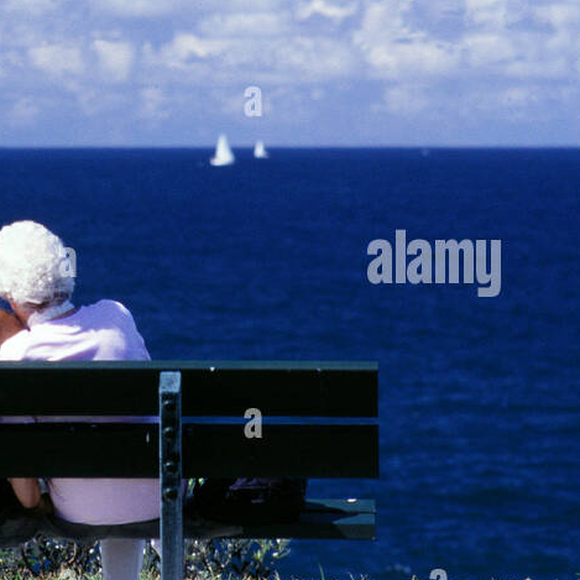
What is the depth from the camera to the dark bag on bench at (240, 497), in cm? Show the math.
Edges: (189, 501), (305, 499)
Actual size across the view: about 36.3 cm
Size in pixels = sqrt((305 - 189)^2 + (501 - 499)^2) = 116 px
Focal length: about 2000 px
Depth = focal length * actual size / size in pixels = 2000 * 36.3 / 116 = 625.9 cm
